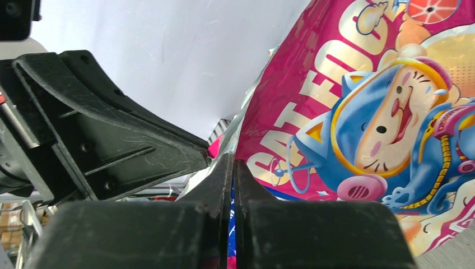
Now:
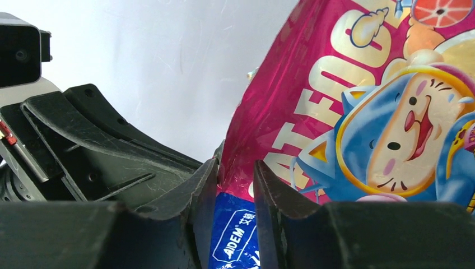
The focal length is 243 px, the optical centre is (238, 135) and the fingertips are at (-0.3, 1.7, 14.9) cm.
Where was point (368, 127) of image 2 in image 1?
[361, 111]
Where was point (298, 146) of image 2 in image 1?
[296, 125]
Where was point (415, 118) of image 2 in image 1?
[400, 105]
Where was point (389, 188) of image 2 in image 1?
[373, 169]
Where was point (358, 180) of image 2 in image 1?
[347, 161]
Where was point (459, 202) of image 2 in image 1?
[426, 184]
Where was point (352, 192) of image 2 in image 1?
[341, 172]
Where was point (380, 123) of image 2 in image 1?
[372, 107]
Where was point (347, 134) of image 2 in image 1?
[342, 116]
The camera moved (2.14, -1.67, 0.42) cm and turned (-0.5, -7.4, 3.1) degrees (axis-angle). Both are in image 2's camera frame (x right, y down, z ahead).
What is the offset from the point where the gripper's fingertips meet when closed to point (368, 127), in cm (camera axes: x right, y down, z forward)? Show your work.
In image 1: (361, 111)
Lens distortion: small
Corrected for the turn = (361, 111) rotated by (0.5, 7.4, -3.1) degrees = (402, 99)
Disparity in x = 402 - 368 = 34 px
Pixels from centre = 402 - 238 = 164 px
Depth = (focal length * move right - pixels from centre * move ahead) / disparity = (243 * 2.14 - 164 * 0.42) / 34 = (520.02 - 68.88) / 34 = 451.14 / 34 = 13.3 cm
Right of the camera = (x - centre x) * depth / focal length = (368 - 238) * 13.3 / 243 = 7.1 cm
Down from the camera = (y - centre y) * depth / focal length = (127 - 135) * 13.3 / 243 = -0.4 cm
From the fingertips = (right, down, depth) - fingertips = (7.1, -0.4, 13.3) - (-0.3, 1.7, 14.9) = (7.4, -2.1, -1.6) cm
Would closing now pinch that exact spot? no
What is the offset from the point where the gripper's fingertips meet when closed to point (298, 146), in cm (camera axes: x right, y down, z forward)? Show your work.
In image 1: (296, 125)
Lens distortion: small
Corrected for the turn = (296, 125) rotated by (0.5, 7.4, -3.1) degrees = (330, 118)
Disparity in x = 330 - 298 = 32 px
Pixels from centre = 330 - 238 = 92 px
Depth = (focal length * move right - pixels from centre * move ahead) / disparity = (243 * 2.14 - 92 * 0.42) / 32 = (520.02 - 38.64) / 32 = 481.38 / 32 = 15.0 cm
Right of the camera = (x - centre x) * depth / focal length = (298 - 238) * 15.0 / 243 = 3.7 cm
Down from the camera = (y - centre y) * depth / focal length = (146 - 135) * 15.0 / 243 = 0.7 cm
From the fingertips = (right, down, depth) - fingertips = (3.7, 0.7, 15.0) - (-0.3, 1.7, 14.9) = (4.0, -1.0, 0.1) cm
Would closing now pinch that exact spot? maybe
